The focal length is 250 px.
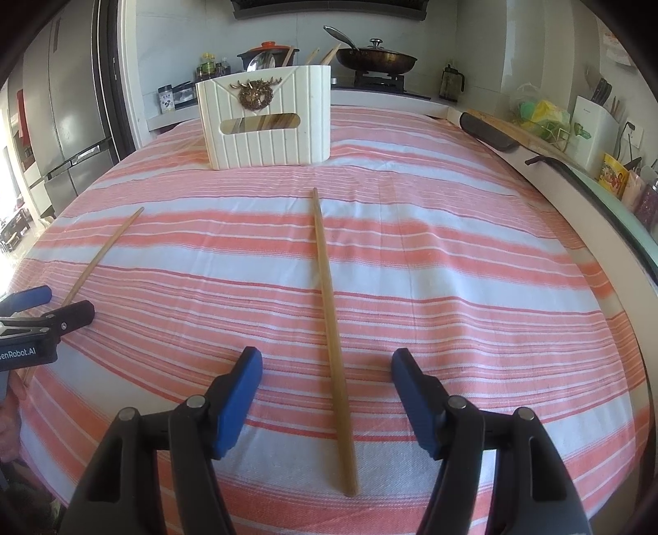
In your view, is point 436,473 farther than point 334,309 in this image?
No

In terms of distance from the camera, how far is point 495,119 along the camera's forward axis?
38.8 cm

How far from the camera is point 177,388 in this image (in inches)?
4.15

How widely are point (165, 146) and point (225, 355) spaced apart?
54.1cm

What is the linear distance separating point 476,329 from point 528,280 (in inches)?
3.43

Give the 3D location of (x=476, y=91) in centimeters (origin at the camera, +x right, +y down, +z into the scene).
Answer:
(62.3, -78.8, 66.2)

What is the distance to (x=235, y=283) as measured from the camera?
0.510 feet

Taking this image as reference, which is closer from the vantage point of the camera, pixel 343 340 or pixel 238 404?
pixel 238 404

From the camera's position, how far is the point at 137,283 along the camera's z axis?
0.504 ft

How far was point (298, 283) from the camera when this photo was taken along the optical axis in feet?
0.51

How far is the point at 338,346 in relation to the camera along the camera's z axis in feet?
0.42

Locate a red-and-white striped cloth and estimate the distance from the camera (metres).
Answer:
(473, 268), 0.165 metres

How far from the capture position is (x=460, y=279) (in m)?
0.16

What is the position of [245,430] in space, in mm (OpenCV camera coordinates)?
(-35, 65, 95)

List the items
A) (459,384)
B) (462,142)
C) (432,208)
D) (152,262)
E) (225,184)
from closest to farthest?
1. (459,384)
2. (152,262)
3. (432,208)
4. (225,184)
5. (462,142)

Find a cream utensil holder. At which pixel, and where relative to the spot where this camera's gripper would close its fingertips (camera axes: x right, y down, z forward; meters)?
(267,124), offset (-0.066, -0.220, 0.113)

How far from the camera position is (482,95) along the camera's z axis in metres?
0.63

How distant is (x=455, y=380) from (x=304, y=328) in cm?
8.5

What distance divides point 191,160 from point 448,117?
0.70m
